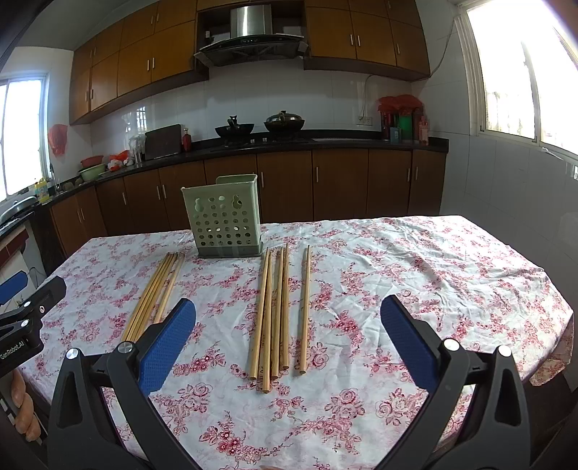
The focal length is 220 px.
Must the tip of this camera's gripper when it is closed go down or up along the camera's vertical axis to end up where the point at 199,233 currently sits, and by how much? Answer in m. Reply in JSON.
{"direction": "up", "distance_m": 0.040}

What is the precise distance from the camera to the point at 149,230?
161.6 centimetres

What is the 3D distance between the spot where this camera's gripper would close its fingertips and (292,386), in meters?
0.13

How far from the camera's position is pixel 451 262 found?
0.35 metres

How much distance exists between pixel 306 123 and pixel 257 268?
72.69 inches

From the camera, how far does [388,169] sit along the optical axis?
1.51 m

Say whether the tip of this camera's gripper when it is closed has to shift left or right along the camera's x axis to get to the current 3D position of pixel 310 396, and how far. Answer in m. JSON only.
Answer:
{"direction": "right", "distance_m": 0.020}

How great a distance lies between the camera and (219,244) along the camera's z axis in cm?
40.6

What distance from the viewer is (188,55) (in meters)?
1.21

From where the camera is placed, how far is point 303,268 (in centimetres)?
37.5

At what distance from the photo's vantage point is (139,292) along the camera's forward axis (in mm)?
314

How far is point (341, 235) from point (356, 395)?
0.35 meters

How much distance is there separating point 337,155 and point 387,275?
4.252ft

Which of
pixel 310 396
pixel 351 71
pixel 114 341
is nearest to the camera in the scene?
pixel 310 396

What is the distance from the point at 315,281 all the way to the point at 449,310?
0.21m

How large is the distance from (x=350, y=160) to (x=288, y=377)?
4.964ft

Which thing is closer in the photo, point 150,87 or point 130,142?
point 150,87

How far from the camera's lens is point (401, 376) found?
0.581ft

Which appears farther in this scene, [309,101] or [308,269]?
[309,101]

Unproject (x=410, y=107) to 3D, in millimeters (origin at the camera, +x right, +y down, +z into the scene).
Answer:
(1121, -1170, 1576)

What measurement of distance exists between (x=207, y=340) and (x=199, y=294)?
0.09 meters

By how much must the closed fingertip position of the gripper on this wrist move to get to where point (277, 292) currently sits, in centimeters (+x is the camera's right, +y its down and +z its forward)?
(-1.8, 4.6, 18.4)

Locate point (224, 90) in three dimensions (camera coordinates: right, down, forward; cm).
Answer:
(-59.2, -133.0, 168.7)

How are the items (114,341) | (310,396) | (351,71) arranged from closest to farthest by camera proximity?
(310,396) < (114,341) < (351,71)

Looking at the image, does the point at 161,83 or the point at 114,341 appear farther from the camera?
the point at 161,83

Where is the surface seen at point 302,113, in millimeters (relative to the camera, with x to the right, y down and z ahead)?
(126, -1110, 1826)

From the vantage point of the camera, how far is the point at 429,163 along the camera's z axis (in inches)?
58.35
